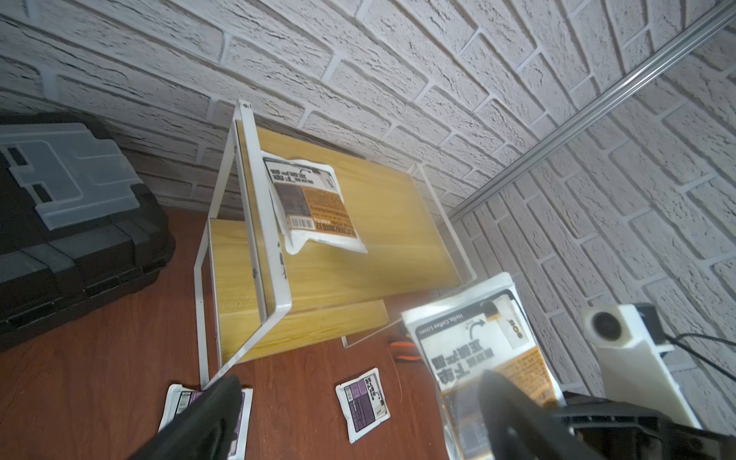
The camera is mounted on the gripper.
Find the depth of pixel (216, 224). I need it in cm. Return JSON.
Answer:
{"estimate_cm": 38.5}
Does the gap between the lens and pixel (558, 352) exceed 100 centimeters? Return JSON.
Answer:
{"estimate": false}
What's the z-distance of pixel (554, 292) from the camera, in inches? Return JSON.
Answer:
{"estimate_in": 25.3}
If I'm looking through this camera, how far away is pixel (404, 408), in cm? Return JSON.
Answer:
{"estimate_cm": 61.0}
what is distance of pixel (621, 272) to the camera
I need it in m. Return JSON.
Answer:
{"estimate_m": 0.550}
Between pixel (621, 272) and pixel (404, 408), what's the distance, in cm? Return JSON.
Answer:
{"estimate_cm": 55.3}
